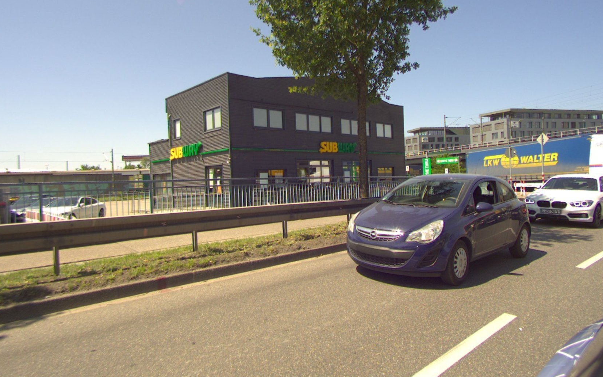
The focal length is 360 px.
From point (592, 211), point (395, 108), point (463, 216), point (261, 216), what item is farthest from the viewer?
point (395, 108)

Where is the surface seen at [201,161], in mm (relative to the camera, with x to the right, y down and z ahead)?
(-5849, -1521, 20812)

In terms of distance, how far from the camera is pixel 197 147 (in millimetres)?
20845

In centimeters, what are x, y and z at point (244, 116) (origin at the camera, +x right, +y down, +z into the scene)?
(-315, -377, 1941)

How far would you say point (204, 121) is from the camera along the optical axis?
809 inches

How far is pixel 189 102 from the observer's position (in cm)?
2153

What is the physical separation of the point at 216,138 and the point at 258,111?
9.24ft

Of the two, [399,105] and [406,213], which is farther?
[399,105]

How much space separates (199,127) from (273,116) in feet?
14.4

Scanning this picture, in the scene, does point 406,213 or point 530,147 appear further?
point 530,147

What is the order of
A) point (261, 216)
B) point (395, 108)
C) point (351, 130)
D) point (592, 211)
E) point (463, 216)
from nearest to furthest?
point (463, 216) < point (261, 216) < point (592, 211) < point (351, 130) < point (395, 108)

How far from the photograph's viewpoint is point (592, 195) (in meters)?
10.4

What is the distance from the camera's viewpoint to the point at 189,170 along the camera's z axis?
22.0 metres

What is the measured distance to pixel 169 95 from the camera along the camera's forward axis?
75.8 ft

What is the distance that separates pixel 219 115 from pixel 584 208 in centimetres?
1603

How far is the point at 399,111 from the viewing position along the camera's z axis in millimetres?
30762

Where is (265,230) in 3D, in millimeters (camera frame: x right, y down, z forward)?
(-896, 972, 8798)

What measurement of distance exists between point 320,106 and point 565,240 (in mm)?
17319

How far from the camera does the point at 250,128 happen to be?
19653 mm

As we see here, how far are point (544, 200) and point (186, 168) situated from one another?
18.2m

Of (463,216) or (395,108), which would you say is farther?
(395,108)

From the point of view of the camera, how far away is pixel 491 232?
5656 mm

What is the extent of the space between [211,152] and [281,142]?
414 centimetres
